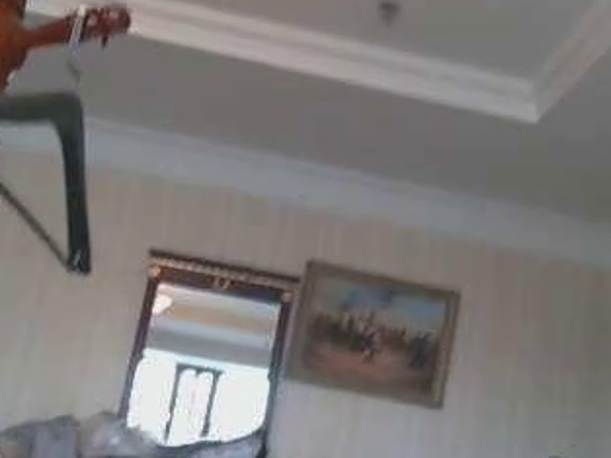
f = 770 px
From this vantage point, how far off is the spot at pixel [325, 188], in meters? 4.03 meters
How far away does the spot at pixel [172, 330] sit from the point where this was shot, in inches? 145 inches
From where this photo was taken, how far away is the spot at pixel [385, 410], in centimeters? 374 centimeters
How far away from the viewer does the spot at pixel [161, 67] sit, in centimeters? 332 centimeters
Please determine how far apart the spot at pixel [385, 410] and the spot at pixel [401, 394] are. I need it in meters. 0.11 meters
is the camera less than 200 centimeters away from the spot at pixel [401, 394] no
